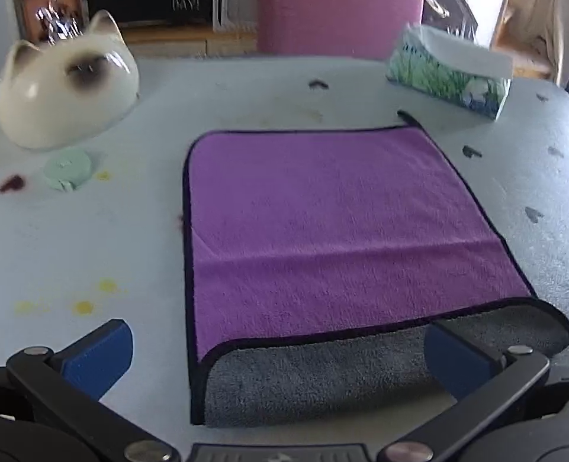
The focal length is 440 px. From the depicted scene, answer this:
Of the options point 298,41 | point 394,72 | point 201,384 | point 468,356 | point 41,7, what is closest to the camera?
point 468,356

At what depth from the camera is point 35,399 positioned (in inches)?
2.94

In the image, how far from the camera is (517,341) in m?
0.294

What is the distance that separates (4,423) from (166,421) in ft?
0.681

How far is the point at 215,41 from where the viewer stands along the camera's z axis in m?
1.941

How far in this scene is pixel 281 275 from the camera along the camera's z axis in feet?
1.096

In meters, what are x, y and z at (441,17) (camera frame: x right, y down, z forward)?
(0.829, -1.116, 2.022)

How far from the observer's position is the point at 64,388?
7.9 centimetres

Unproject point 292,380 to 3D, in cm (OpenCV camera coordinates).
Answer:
(0.5, 9.3, 26.5)

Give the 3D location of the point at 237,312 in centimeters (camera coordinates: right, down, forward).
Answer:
(-3.3, 5.8, 30.8)

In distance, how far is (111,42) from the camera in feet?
1.415

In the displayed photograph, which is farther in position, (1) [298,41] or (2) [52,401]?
(1) [298,41]

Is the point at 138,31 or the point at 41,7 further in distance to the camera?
the point at 138,31

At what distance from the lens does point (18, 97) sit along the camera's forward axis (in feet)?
1.243

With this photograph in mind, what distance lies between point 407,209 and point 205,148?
0.685 ft

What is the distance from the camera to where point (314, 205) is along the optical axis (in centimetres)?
39.4

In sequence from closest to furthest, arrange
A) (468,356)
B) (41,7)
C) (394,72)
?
(468,356) < (41,7) < (394,72)

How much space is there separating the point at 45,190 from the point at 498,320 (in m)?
0.418

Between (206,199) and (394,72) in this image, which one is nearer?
(206,199)

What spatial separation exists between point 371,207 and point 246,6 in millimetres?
1779

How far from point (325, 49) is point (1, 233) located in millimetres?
1710

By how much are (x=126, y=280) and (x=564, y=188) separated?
0.502 meters

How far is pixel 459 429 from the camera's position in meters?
0.067
